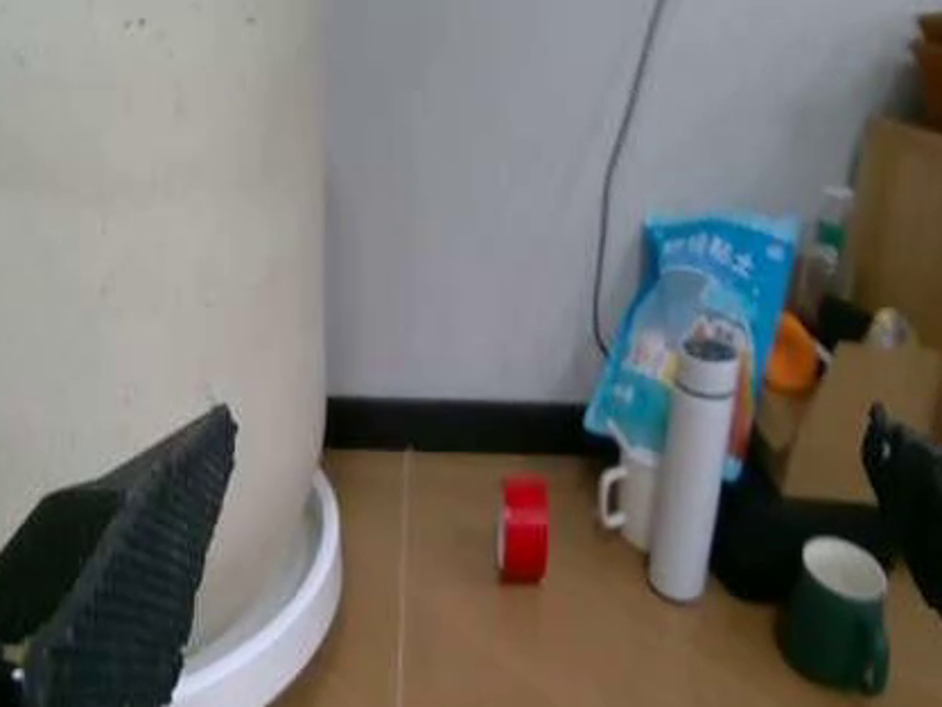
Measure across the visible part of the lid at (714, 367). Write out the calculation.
Actual size ≈ 5.8 cm
Opposite edges: (678, 367), (737, 367)
Size in the image = 737 - 678 = 59 px
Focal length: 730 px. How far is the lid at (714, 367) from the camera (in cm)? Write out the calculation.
Distance = focal length * actual size / size in the image = 730 * 5.8 / 59 = 71.8 cm
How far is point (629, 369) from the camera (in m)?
0.911
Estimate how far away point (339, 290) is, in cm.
100.0
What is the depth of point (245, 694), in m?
0.586
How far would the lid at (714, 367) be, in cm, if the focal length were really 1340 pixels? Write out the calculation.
Distance = focal length * actual size / size in the image = 1340 * 5.8 / 59 = 131.7 cm
